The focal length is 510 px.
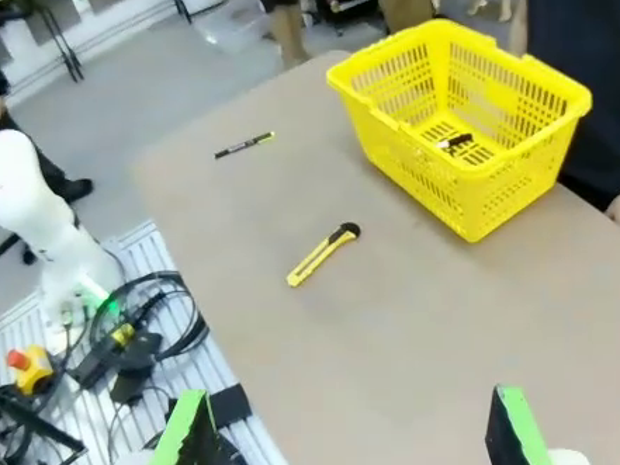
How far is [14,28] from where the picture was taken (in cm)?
353.7

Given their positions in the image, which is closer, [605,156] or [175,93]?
[605,156]

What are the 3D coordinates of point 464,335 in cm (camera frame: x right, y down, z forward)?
(20.4, 13.6, 64.7)

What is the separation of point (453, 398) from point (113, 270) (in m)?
0.765

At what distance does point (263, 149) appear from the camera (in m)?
1.016

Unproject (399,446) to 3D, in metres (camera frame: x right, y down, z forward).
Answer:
(0.106, 0.257, 0.572)

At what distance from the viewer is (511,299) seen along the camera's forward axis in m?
0.664

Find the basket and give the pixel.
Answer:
(395,155)

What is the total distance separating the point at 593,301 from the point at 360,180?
443 millimetres

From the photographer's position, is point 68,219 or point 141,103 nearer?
point 68,219

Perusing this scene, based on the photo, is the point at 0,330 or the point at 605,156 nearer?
the point at 605,156

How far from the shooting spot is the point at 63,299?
3.165 ft

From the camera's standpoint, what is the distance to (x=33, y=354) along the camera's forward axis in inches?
35.79

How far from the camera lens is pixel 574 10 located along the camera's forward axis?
2.361 ft

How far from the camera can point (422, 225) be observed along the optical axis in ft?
2.586

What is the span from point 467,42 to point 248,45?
108.42 inches

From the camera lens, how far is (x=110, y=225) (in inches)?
94.53

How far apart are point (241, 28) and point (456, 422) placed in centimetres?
327.1
